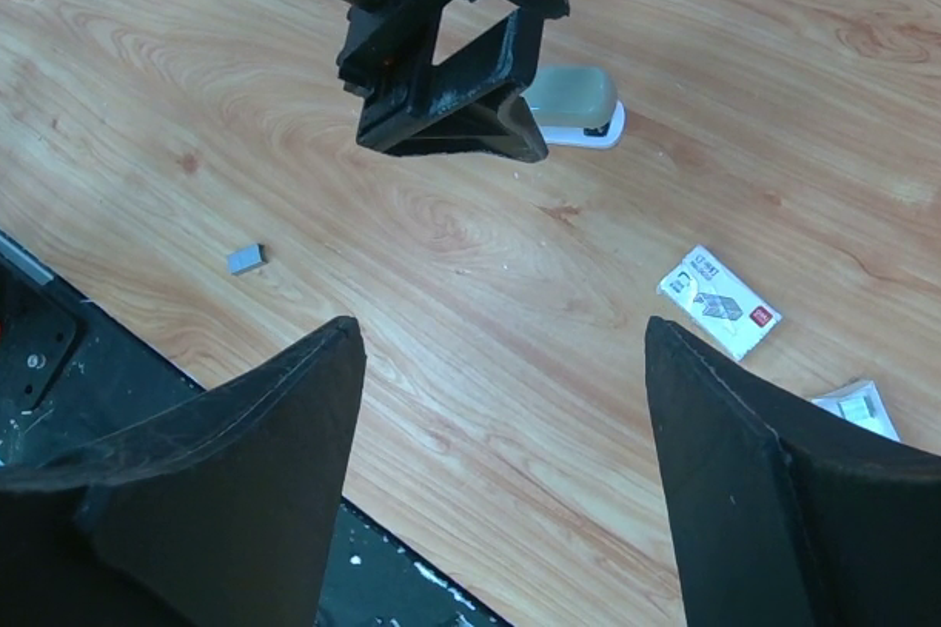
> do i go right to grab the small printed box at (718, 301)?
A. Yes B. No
A. Yes
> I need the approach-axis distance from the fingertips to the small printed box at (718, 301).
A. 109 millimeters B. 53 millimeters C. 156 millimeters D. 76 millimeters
A. 109 millimeters
